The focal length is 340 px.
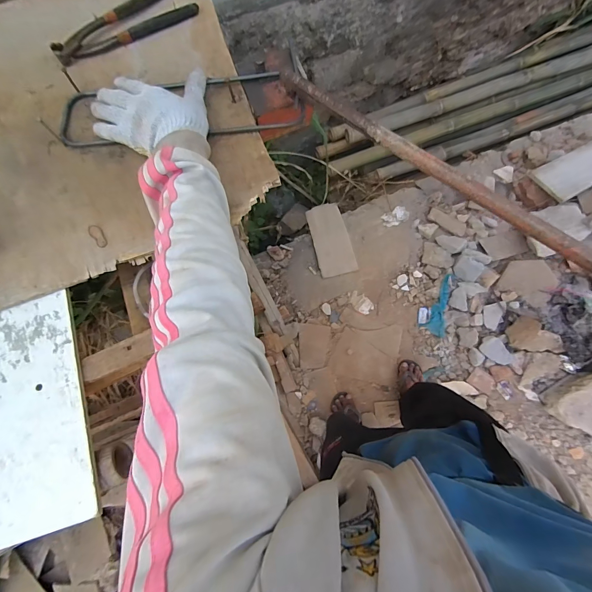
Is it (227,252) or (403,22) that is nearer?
(227,252)

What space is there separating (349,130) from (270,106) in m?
1.384

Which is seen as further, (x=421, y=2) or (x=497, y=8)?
(x=497, y=8)

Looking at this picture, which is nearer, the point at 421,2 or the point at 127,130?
the point at 127,130

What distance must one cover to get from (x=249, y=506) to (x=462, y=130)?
2.039m

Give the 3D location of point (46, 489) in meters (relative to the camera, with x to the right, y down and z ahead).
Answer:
(-0.285, 0.220, 0.386)

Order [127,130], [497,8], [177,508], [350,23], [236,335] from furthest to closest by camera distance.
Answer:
[497,8] → [350,23] → [127,130] → [236,335] → [177,508]

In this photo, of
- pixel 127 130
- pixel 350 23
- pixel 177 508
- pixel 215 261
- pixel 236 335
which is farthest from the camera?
pixel 350 23

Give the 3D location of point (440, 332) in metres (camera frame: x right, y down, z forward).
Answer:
(0.602, 0.150, 1.401)

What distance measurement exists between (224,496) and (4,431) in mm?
373

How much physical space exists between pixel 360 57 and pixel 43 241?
160.9cm

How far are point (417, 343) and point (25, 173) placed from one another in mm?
1347

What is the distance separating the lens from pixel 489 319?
1.374 m

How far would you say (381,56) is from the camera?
5.041 feet

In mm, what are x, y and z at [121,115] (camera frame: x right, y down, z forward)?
(-240, -248, 457)

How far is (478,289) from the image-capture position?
55.39 inches

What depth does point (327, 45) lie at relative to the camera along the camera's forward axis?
1414mm

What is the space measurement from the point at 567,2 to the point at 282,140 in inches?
63.28

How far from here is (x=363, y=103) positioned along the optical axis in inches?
70.69

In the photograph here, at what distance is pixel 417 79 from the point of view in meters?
1.804

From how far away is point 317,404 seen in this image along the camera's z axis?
53.13 inches

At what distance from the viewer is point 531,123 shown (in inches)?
65.43

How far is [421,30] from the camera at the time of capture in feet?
5.015
